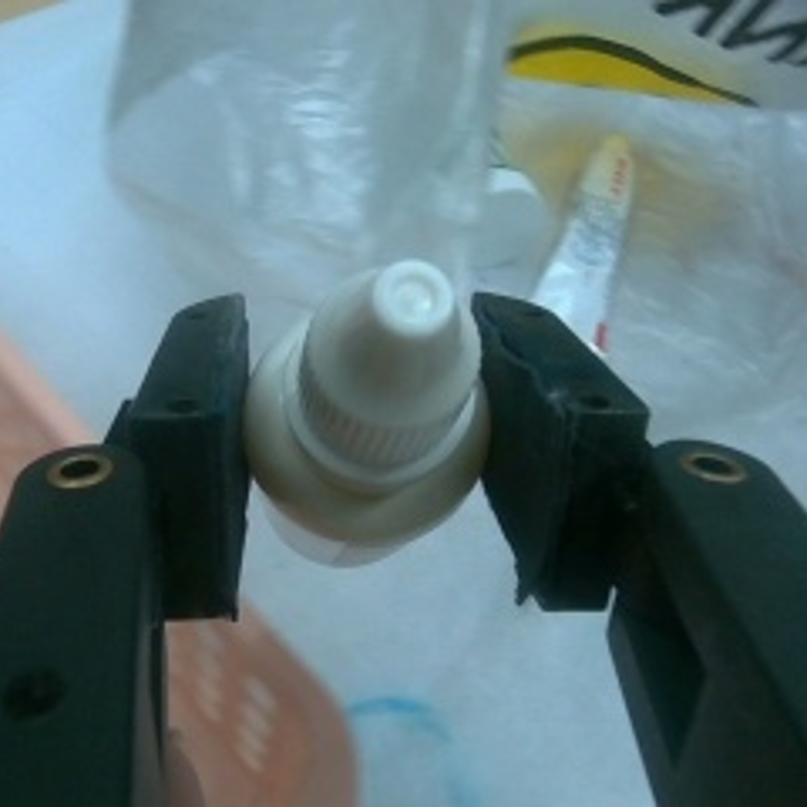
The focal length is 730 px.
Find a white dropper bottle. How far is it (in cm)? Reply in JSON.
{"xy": [364, 408], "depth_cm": 8.6}
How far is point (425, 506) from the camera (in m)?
0.099
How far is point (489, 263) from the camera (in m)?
0.302
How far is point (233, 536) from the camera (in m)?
0.090
